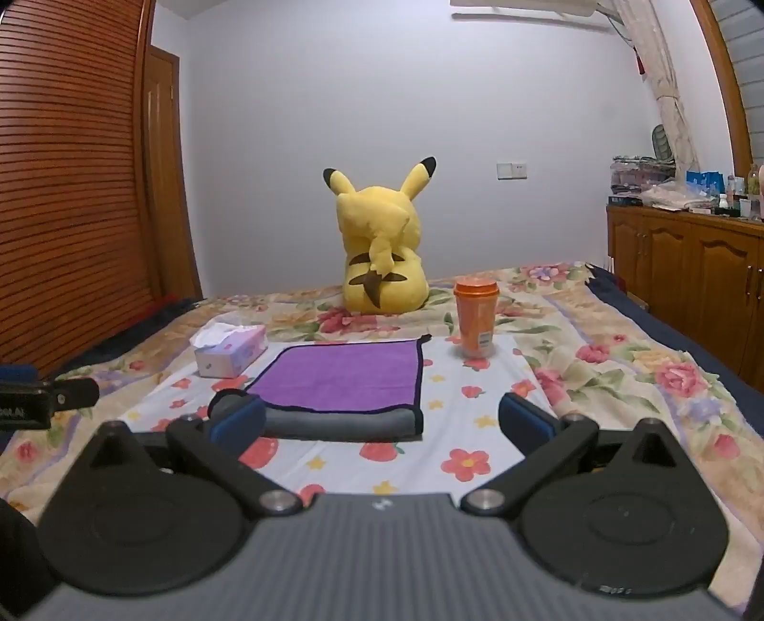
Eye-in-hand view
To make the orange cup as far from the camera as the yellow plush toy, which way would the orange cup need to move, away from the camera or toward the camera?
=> Away from the camera
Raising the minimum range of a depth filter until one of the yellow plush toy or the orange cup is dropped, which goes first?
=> The orange cup
